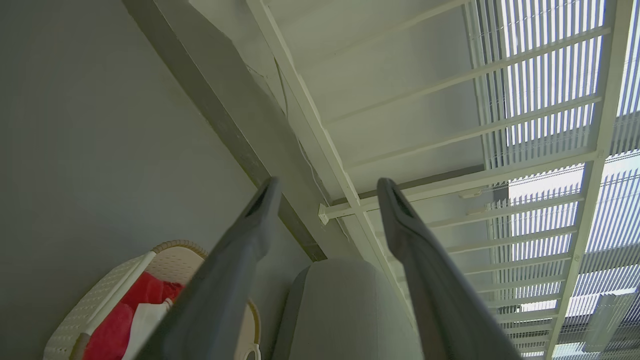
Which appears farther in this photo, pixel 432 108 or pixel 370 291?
pixel 432 108

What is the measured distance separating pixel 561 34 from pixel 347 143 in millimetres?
773

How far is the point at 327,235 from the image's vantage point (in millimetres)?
1050

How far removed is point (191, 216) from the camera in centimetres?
55.4

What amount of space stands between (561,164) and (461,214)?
1.318 feet

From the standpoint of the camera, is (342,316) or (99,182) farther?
(342,316)

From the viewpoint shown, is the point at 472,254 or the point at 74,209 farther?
the point at 472,254

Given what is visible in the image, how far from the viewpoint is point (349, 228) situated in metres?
1.328

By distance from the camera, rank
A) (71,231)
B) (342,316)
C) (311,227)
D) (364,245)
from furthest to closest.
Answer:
(364,245)
(311,227)
(342,316)
(71,231)

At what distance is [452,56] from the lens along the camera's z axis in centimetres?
83.4

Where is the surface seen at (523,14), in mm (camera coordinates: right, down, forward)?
(586, -451, 658)

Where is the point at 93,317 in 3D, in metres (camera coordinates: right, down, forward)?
(-0.245, 0.158, 0.249)

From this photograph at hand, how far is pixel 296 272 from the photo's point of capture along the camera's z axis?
88.2 centimetres

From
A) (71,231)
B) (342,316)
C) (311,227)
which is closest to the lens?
(71,231)

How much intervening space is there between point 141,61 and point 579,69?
117.8 cm

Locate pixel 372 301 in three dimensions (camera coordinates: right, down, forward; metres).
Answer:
(0.140, 0.332, 0.619)

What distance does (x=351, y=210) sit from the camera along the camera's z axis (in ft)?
3.268

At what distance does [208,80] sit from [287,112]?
1.312ft

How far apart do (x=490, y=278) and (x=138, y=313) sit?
1410 mm

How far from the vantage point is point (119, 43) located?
1.625 ft

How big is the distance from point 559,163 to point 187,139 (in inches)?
44.67

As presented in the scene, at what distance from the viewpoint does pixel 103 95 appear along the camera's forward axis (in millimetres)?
445

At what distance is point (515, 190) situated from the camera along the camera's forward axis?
3.064ft
